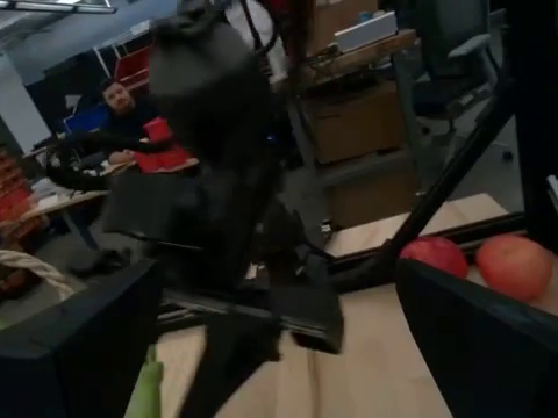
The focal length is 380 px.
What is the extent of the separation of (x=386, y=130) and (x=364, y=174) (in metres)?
0.275

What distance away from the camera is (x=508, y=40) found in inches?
16.98

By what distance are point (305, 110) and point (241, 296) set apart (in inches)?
81.79

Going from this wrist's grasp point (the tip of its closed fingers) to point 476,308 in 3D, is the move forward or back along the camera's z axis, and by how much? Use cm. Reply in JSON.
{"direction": "back", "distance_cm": 3.2}

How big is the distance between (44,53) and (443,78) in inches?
186.25

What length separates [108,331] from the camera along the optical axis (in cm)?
7.1

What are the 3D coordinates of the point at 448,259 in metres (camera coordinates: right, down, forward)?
(0.210, 0.063, 0.482)

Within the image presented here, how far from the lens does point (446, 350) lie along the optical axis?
0.088 metres

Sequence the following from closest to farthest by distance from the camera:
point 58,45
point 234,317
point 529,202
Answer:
point 234,317 → point 529,202 → point 58,45

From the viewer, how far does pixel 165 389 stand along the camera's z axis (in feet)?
1.695

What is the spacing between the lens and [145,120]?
2.213m

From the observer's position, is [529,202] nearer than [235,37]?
No

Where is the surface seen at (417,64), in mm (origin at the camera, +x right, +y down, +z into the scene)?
(973, -1020, 2718)

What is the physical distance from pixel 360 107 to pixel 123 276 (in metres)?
2.162

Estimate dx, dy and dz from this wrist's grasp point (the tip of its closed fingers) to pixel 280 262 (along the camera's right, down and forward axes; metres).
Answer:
(-0.001, 0.063, 0.473)

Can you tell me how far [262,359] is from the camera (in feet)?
0.689

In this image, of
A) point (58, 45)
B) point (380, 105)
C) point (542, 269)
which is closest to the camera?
point (542, 269)

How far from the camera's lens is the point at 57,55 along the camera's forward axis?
464.5cm

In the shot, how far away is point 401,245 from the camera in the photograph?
546mm

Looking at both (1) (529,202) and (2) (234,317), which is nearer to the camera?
(2) (234,317)

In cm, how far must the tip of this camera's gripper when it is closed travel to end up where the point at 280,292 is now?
9.6

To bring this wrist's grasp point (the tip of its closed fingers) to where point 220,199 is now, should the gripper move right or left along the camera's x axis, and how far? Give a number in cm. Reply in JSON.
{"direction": "left", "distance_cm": 3.3}

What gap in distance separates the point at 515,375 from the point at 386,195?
2.224 meters

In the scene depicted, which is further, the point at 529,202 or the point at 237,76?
the point at 529,202

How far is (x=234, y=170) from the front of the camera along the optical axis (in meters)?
0.234

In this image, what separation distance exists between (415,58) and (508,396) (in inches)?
118.08

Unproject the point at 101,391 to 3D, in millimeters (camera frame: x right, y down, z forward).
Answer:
(-34, 35, 69)
